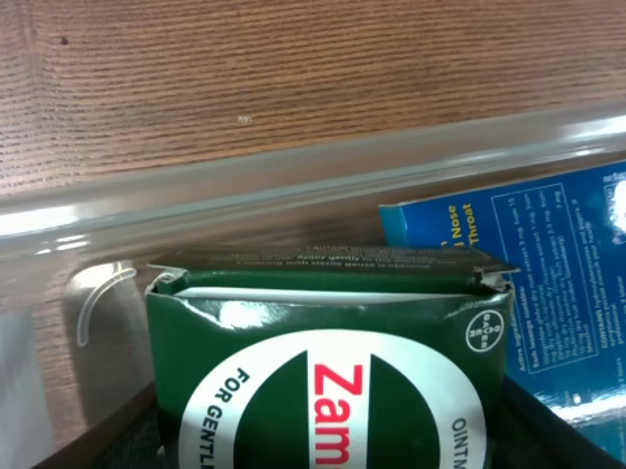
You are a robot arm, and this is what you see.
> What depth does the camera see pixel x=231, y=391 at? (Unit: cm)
About 6.7 cm.
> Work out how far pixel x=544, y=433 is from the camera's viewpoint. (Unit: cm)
About 6.1 cm.
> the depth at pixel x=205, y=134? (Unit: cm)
About 14.9 cm.
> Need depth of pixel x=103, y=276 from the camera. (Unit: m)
About 0.148 m.
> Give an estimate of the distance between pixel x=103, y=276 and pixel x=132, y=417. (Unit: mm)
About 90 mm.
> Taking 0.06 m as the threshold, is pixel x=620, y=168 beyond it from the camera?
Yes.
